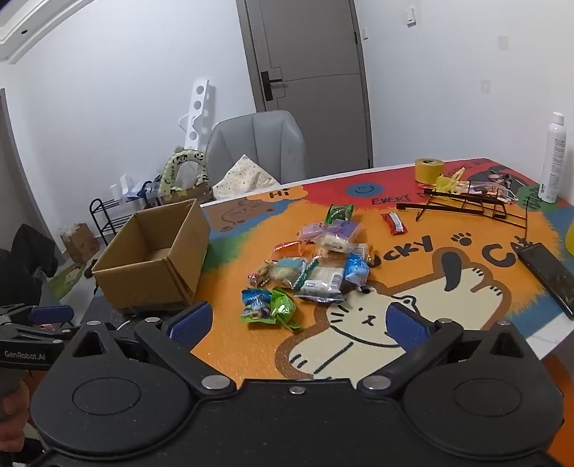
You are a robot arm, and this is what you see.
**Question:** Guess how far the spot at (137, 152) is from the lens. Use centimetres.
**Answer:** 196.4

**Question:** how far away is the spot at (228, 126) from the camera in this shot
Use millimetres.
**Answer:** 1226

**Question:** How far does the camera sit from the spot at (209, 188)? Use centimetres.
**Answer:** 191.7

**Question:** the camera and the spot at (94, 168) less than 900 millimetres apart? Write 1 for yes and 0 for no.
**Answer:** 0

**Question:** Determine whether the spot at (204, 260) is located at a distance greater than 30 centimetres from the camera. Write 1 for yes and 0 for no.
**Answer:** 1

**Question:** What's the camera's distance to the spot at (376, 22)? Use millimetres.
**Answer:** 1329

